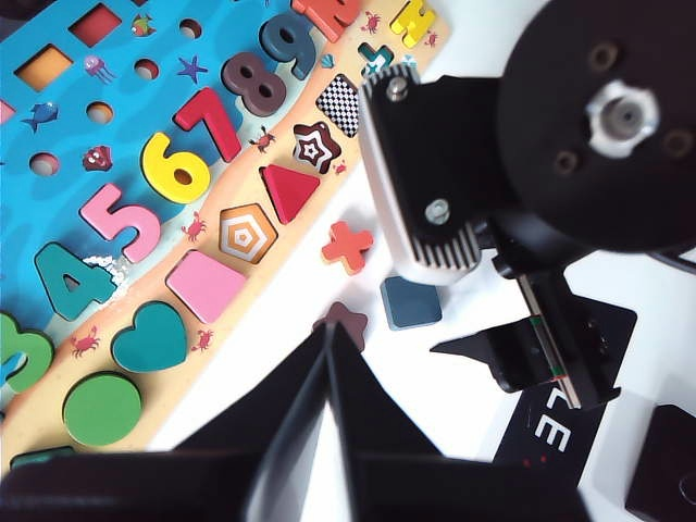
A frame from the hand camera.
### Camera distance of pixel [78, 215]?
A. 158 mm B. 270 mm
B

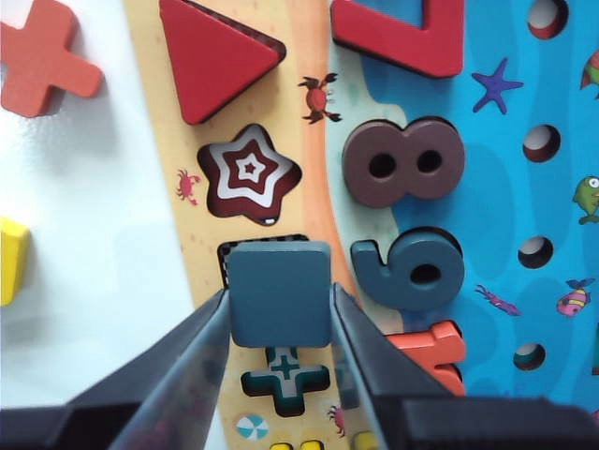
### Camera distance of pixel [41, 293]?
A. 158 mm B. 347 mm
A

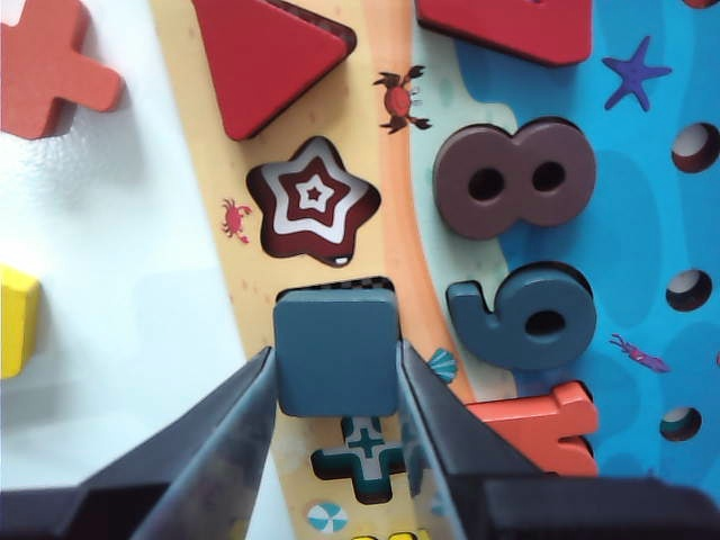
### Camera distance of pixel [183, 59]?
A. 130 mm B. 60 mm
A

